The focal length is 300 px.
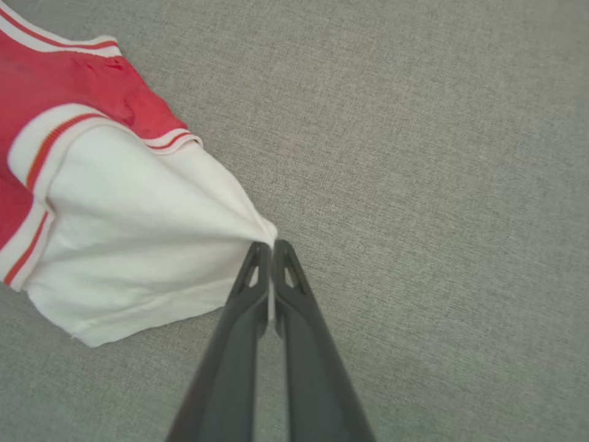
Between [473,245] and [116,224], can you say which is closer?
[116,224]

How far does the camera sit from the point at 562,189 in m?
0.180

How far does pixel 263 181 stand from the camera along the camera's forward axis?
164 millimetres

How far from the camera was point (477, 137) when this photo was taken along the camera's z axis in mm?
181

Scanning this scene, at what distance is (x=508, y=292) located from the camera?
166 millimetres

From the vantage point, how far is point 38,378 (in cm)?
14.3

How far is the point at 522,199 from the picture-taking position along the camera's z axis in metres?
0.176

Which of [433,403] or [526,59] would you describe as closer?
[433,403]

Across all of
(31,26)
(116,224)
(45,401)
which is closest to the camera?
(116,224)

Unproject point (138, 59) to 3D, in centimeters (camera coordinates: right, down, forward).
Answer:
(-9.5, -10.0, 17.3)

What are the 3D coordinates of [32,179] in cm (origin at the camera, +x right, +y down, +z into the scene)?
(-9.0, -1.4, 9.3)

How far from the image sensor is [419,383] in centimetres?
15.4

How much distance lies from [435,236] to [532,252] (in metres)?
0.053

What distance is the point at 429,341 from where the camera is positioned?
158mm

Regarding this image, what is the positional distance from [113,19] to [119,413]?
23.3 centimetres

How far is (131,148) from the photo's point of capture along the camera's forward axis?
0.097 metres

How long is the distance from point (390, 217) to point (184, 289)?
0.363ft

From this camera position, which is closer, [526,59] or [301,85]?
[301,85]

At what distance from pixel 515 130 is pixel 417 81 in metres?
0.062

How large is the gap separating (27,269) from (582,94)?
32.3 centimetres

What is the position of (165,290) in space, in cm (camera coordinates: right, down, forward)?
(-5.7, 3.1, 12.8)

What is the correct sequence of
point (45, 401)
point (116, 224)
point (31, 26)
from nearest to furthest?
point (116, 224), point (45, 401), point (31, 26)

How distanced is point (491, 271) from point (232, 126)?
0.159 m
